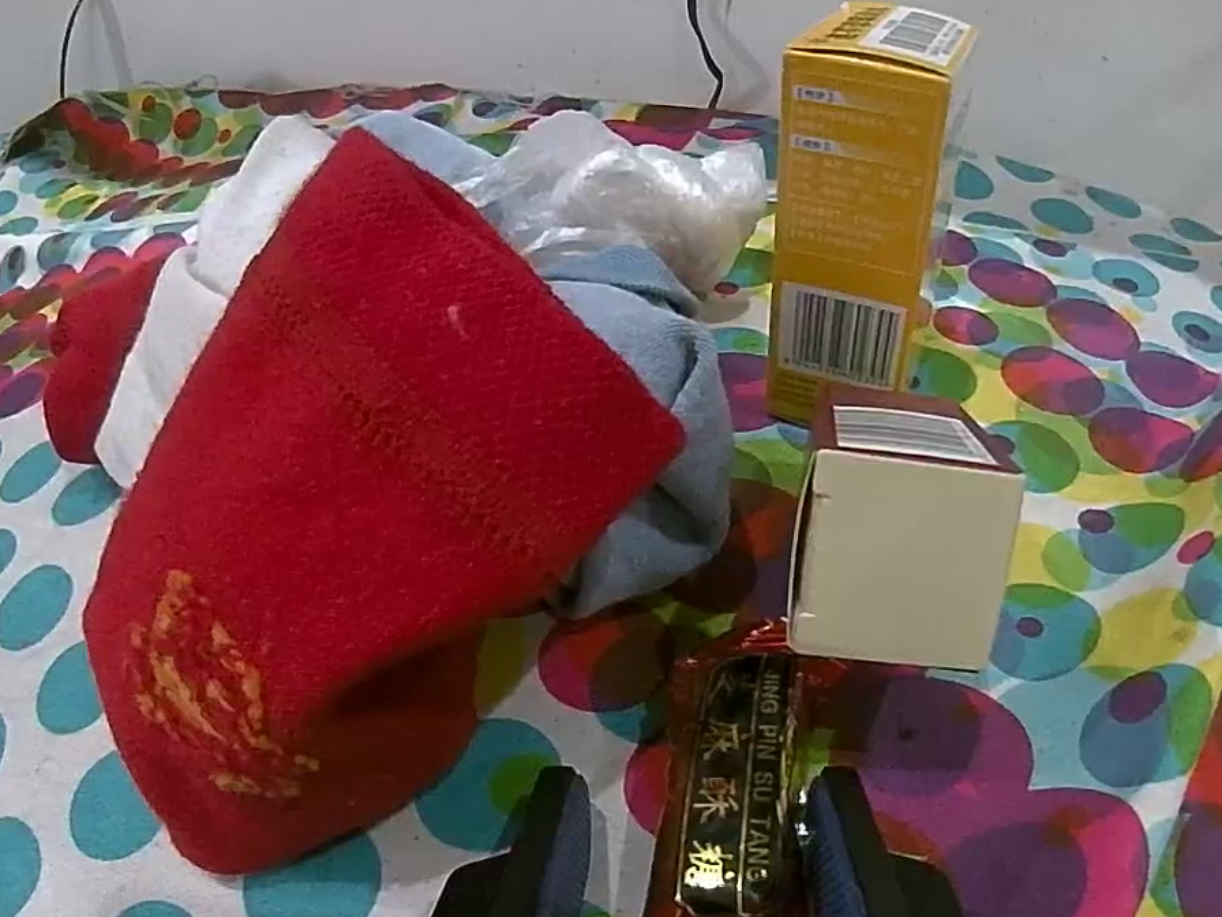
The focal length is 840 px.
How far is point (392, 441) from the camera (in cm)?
9.6
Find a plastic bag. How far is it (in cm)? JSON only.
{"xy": [632, 197], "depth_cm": 18.6}
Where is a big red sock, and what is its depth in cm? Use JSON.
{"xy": [373, 531], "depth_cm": 9.3}
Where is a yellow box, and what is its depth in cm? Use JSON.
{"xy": [870, 204], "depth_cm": 14.0}
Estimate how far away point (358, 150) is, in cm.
10.6
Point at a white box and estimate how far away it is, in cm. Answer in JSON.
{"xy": [904, 545], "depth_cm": 10.5}
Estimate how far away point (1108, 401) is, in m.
0.195
